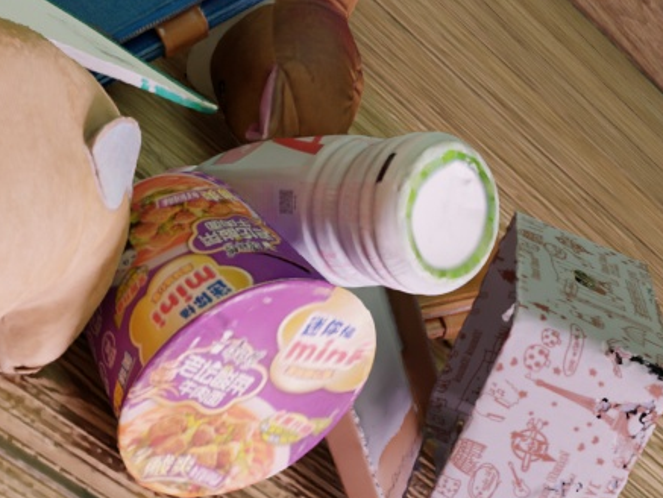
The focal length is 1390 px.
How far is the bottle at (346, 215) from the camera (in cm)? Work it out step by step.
Edges: (191, 169), (486, 162)
Real span ≈ 13.6 cm
Span in the image = √((486 - 191)² + (169 - 162)²) = 295 px
Depth = focal length × real span / span in the image = 1390 × 13.6 / 295 = 64.1 cm
